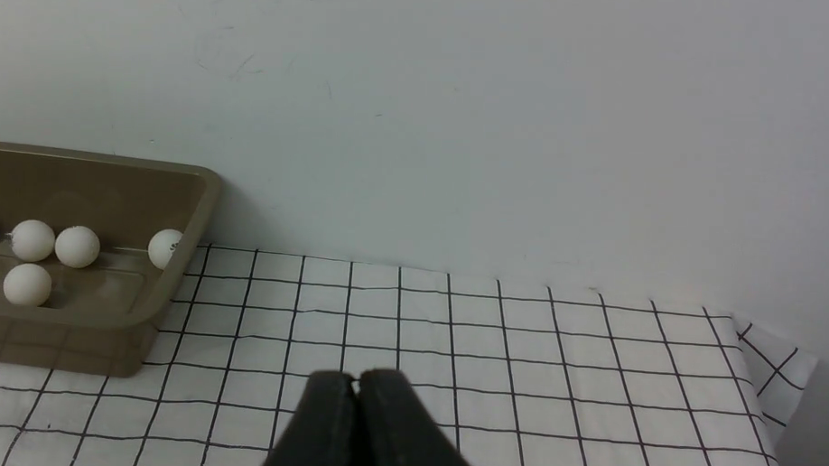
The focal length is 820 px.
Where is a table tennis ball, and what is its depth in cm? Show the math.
Location: (77, 243)
Edge pixels: (54, 246), (99, 246)
Apparent size = 99 - 54 = 45 px
Actual size: about 4.1 cm
Depth = focal length * actual size / apparent size = 820 * 4.1 / 45 = 74.7 cm
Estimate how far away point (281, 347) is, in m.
0.714
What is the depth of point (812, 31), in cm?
61.1
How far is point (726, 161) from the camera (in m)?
0.686
